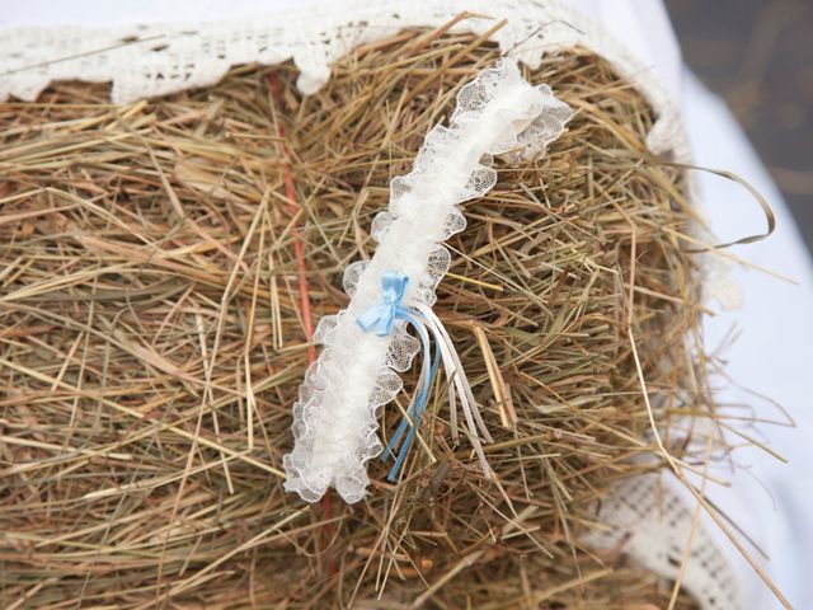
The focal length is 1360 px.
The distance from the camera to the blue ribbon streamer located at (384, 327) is 22.2 inches.
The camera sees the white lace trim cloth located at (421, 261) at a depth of 22.5 inches.
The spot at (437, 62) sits 24.8 inches from the camera.
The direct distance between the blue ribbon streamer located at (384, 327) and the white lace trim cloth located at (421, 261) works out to 1.3 inches.
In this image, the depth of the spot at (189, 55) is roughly 24.8 inches.
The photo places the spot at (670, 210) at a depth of 25.6 inches.
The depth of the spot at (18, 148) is 24.7 inches.
